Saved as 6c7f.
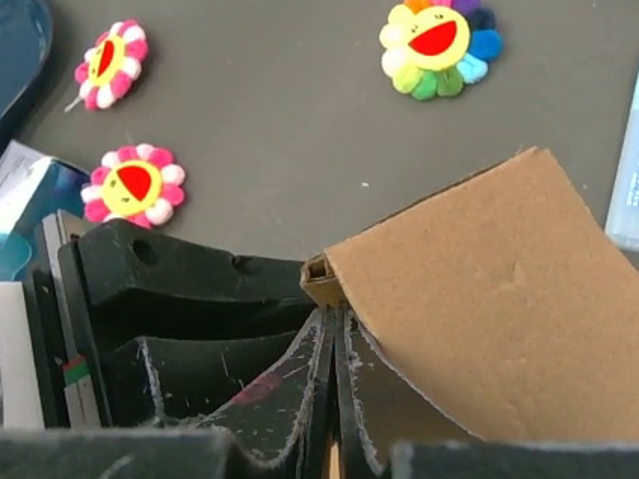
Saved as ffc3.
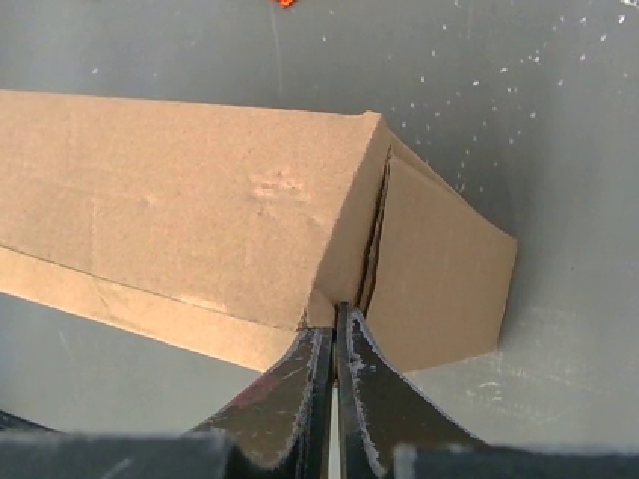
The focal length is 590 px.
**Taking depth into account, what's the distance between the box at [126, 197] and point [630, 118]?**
Roughly 239 mm

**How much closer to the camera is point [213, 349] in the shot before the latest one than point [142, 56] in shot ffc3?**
294 mm

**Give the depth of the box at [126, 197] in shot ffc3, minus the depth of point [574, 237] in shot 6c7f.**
36 mm

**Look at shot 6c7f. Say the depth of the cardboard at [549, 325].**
Roughly 122 mm

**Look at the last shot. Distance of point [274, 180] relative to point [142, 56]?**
Roughly 335 mm

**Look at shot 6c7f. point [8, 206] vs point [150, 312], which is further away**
Point [8, 206]

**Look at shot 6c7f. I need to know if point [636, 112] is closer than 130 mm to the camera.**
No

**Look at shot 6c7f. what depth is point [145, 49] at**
Roughly 430 mm

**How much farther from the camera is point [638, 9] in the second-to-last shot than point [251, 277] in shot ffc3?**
188 mm

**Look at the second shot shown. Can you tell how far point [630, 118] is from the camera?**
Roughly 279 mm

